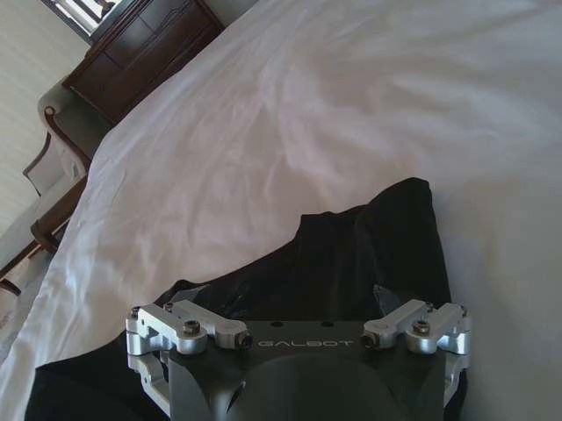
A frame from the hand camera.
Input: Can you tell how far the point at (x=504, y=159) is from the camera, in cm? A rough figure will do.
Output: 23 cm
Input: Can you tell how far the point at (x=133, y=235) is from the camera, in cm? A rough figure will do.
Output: 54 cm
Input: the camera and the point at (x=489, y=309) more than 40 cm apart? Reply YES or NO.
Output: NO
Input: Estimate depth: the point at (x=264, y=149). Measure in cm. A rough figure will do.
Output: 43 cm
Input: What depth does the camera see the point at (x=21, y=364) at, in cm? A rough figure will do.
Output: 55 cm
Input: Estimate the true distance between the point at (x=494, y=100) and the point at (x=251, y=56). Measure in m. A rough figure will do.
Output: 0.54 m
